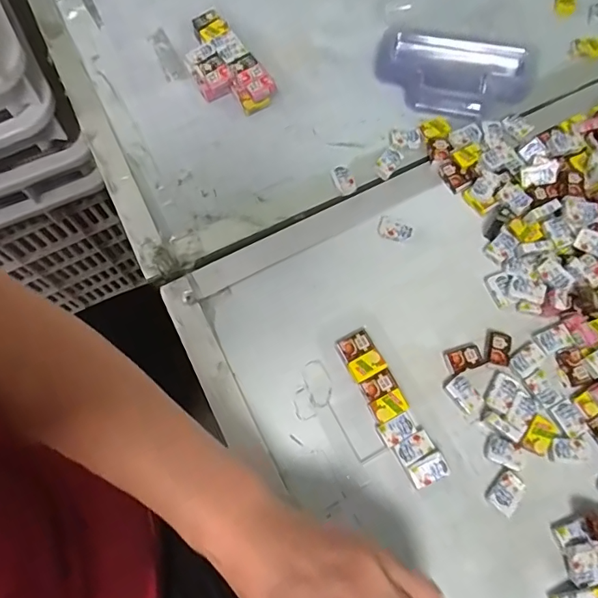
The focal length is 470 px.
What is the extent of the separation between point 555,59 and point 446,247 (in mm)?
240

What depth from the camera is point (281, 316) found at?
377 millimetres

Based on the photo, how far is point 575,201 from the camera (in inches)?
14.88

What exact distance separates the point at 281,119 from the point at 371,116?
0.084 metres

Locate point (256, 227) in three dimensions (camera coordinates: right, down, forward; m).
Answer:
(-0.037, -0.062, 0.404)

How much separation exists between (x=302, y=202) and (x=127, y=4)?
0.303 m

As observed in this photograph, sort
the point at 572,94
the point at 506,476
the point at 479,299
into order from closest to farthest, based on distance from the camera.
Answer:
the point at 506,476
the point at 479,299
the point at 572,94

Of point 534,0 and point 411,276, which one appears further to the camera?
point 534,0

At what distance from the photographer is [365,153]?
0.428 meters

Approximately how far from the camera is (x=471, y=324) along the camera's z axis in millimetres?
370

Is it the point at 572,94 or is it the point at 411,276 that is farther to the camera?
the point at 572,94

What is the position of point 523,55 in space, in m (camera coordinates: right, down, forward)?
(0.202, -0.220, 0.425)

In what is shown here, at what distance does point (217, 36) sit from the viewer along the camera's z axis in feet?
1.483

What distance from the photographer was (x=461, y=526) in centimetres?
32.3

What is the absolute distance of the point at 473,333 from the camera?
36.8 cm

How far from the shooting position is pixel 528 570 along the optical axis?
0.314 m

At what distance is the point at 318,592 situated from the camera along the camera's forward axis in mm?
227

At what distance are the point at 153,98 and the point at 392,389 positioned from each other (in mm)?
345

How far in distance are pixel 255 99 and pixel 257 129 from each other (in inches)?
1.06

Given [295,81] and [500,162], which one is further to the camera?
[295,81]

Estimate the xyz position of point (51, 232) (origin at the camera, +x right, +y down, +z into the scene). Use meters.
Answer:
(-0.416, -0.111, 0.794)

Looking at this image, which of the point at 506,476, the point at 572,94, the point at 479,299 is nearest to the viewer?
the point at 506,476

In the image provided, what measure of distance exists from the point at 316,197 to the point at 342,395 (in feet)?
0.562
